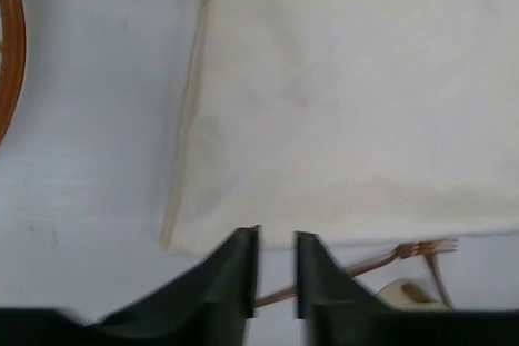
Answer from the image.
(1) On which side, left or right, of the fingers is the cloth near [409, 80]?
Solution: Right
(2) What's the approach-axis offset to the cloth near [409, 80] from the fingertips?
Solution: 189 millimetres
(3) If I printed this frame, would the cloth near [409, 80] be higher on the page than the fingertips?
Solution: Yes
